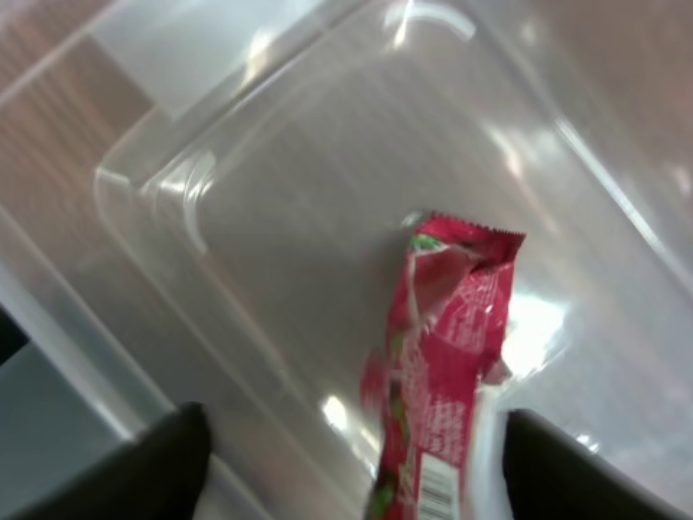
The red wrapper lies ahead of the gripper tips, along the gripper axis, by 6cm.
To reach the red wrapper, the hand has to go right.
